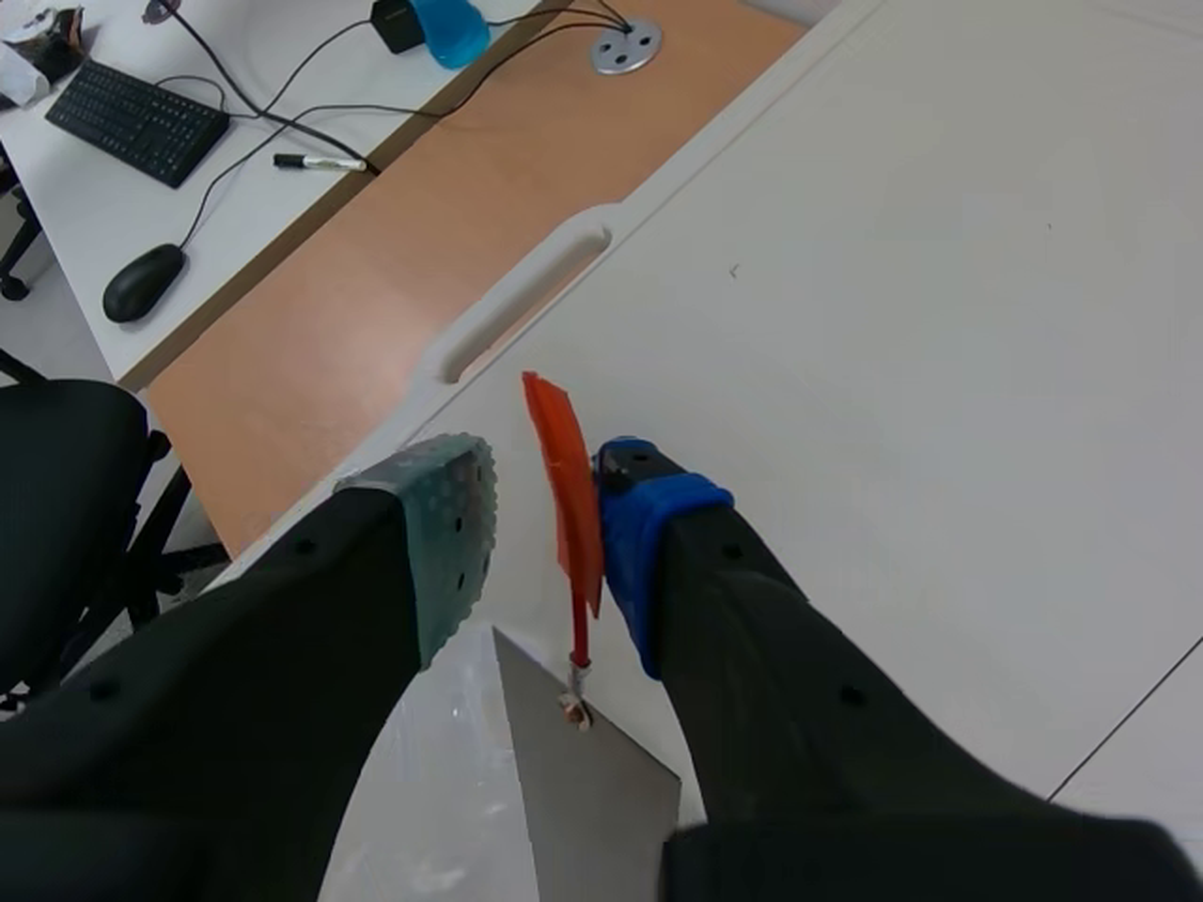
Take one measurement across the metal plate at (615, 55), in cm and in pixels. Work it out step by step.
Actual size: about 7.5 cm
Opposite edges: (593, 64), (660, 31)
Size in pixels = sqrt((660 - 593)^2 + (64 - 31)^2) = 75 px
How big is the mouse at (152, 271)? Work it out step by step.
Actual size: about 10.7 cm
Opposite edges: (108, 317), (178, 246)
Size in pixels = sqrt((178 - 108)^2 + (317 - 246)^2) = 100 px
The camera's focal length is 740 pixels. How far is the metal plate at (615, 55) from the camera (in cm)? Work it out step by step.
Distance = focal length * actual size / size in pixels = 740 * 7.5 / 75 = 74.0 cm
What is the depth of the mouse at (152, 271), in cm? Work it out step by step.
Distance = focal length * actual size / size in pixels = 740 * 10.7 / 100 = 79.2 cm
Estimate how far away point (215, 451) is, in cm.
69.2
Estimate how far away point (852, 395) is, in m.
0.278
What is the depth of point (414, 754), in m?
0.273
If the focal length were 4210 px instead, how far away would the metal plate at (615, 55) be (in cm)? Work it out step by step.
Distance = focal length * actual size / size in pixels = 4210 * 7.5 / 75 = 421.0 cm
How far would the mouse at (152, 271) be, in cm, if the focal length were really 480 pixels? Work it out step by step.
Distance = focal length * actual size / size in pixels = 480 * 10.7 / 100 = 51.4 cm
